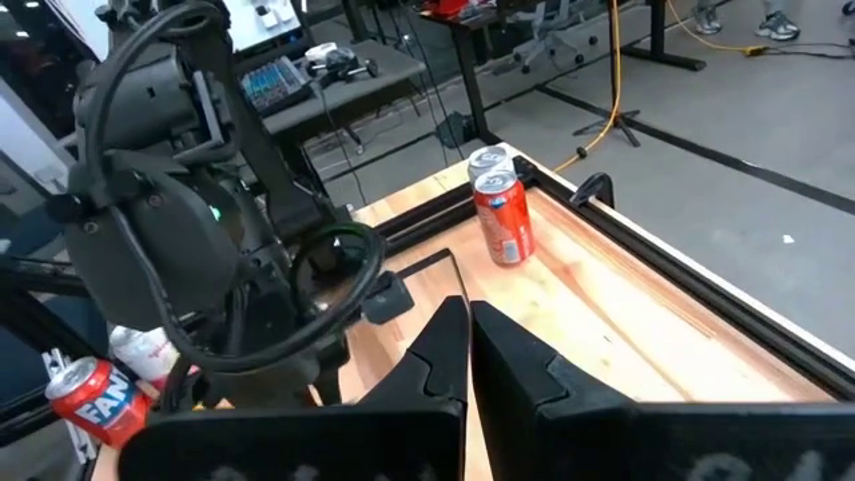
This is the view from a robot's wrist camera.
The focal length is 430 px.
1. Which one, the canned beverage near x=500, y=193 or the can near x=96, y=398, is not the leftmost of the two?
the canned beverage
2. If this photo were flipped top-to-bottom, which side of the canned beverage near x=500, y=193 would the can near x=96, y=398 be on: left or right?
left
